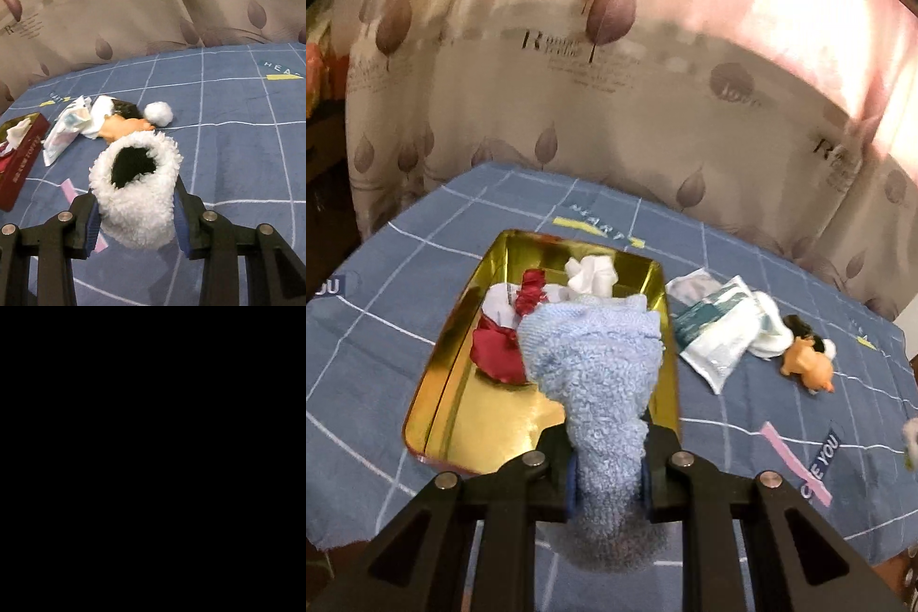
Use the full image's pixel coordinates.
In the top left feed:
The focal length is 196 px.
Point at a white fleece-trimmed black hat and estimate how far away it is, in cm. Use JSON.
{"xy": [139, 186], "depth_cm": 11.2}
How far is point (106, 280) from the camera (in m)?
0.166
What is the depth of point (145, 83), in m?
0.432
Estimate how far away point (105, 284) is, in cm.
16.2
